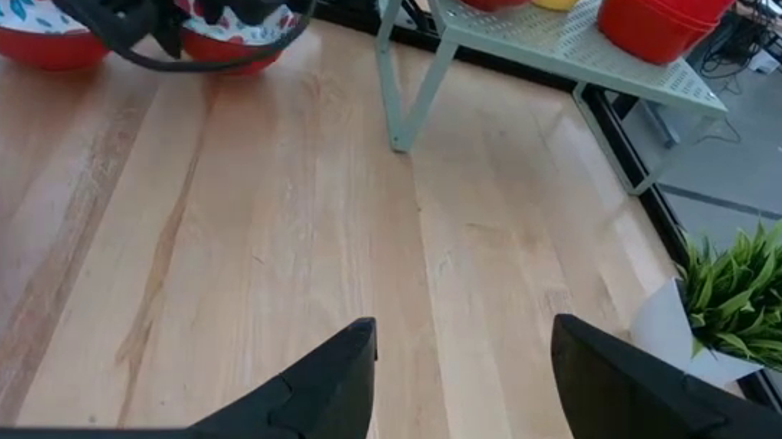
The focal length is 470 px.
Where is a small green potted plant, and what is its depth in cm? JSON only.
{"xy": [738, 318], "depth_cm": 31.2}
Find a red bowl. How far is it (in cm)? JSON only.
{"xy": [72, 51], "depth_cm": 34.7}
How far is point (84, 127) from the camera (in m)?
0.351
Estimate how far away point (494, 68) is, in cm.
64.9
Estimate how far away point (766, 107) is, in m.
3.805
